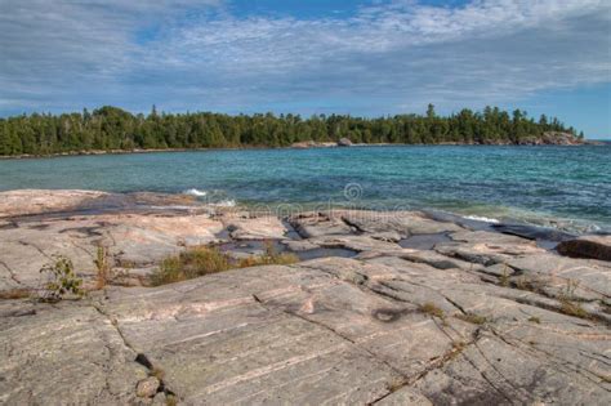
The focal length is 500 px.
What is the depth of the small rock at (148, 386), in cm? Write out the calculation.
Opposite edges: (136, 386), (159, 386)
Real size ≈ 24.4 cm
Apparent size = 159 − 136 = 23 px
Depth = focal length × real size / apparent size = 500 × 24.4 / 23 = 530.4 cm
